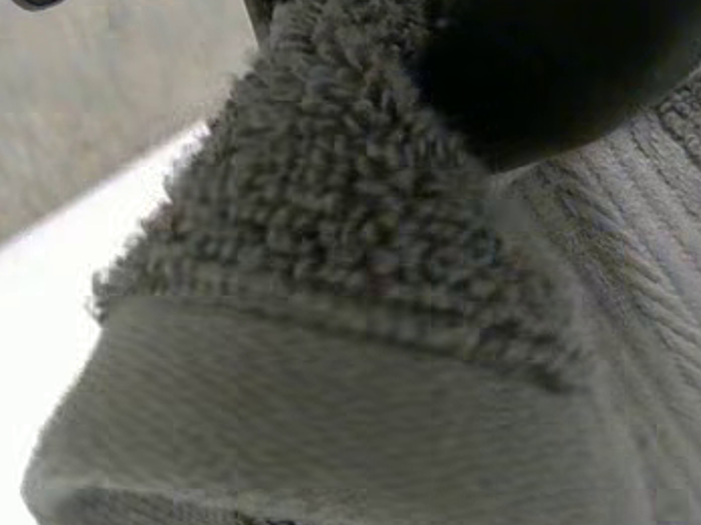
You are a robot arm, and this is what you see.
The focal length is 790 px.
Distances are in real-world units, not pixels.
The Euclidean distance from the point at (57, 264) to the point at (198, 9) measures 233 mm.
The point at (176, 75) lies at roughly 626 mm from the camera.
The vector from the point at (127, 21) to the point at (176, 75) has a length of 55 mm.
The point at (154, 109) lies at roughly 626 mm from the camera.
